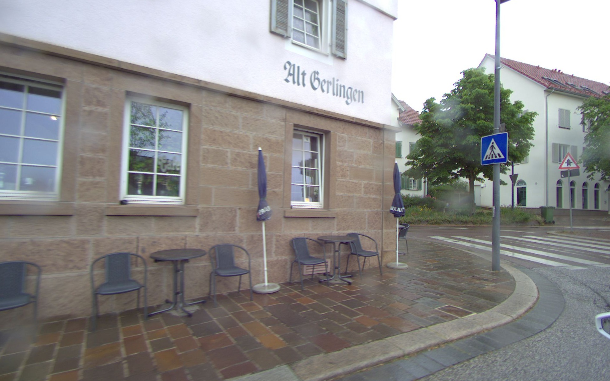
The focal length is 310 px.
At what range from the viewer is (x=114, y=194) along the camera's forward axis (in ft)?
13.7

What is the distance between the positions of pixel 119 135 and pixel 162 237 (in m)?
1.45

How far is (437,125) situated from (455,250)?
1258cm

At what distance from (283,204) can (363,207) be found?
1895 millimetres

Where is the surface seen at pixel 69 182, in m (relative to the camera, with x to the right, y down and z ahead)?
(-2.88, -0.12, 3.79)

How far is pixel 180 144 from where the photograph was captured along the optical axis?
4.71 metres

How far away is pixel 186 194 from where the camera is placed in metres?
4.53

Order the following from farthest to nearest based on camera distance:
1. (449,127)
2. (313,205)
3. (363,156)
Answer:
(449,127) > (363,156) > (313,205)

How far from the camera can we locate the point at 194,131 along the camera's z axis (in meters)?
4.59

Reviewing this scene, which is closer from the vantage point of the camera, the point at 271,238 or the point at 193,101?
the point at 193,101

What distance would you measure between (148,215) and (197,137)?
1.27m

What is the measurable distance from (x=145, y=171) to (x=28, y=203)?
1.31 metres

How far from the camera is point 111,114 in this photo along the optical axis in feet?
13.1

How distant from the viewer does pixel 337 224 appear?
604 cm

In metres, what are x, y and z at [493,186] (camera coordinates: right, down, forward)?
(18.45, -0.57, 31.07)

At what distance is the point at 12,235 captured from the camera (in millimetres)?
3482

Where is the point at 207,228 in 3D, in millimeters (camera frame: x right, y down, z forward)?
(-1487, 509, 4671)

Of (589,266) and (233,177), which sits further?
(589,266)

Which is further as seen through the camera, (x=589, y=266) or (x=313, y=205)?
(x=589, y=266)

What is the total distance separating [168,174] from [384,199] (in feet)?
14.1

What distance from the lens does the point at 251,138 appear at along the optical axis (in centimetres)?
511

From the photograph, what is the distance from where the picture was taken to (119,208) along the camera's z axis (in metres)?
3.99

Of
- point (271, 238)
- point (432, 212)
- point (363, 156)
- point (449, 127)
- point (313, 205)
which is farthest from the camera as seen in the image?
point (432, 212)
